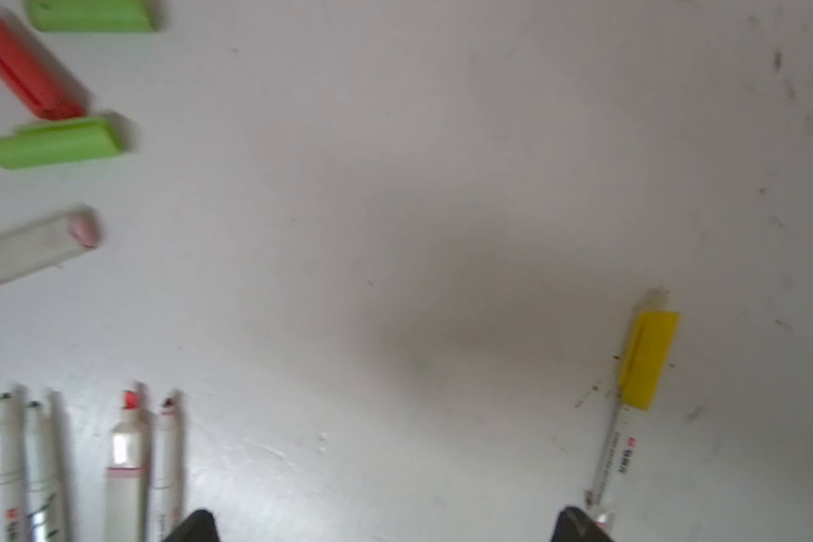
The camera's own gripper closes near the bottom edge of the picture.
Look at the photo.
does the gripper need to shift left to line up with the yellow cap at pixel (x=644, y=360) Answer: No.
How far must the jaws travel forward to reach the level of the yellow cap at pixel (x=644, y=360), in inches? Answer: ~3.4 inches.
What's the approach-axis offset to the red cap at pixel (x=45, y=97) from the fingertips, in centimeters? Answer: ~10.2 centimeters.
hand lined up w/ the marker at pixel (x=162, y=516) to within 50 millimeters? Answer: No.
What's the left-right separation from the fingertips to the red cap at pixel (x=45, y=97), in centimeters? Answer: 12.4 centimeters to the left.
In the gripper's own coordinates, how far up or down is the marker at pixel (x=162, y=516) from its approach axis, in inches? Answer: 2.3 inches down.
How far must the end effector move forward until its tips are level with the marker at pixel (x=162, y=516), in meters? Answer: ~0.049 meters.
